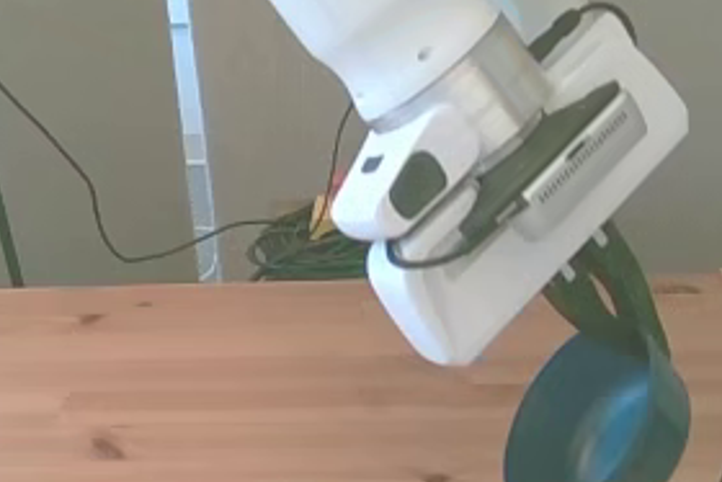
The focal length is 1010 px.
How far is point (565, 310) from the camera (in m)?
0.57
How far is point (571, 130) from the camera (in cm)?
53.3
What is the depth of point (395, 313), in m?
0.53
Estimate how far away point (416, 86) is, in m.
0.48
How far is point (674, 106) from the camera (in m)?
0.55
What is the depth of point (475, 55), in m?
0.48
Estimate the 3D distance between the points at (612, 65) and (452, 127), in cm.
11.2
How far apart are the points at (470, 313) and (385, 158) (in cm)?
9.0
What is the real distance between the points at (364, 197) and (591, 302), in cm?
14.4
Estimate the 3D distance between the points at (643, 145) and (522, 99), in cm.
9.4
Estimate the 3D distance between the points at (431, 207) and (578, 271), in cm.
10.6
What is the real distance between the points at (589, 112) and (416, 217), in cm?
12.2
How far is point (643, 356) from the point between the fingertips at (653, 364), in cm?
2.0
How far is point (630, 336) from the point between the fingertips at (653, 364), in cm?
3.3
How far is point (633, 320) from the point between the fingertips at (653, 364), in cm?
3.6
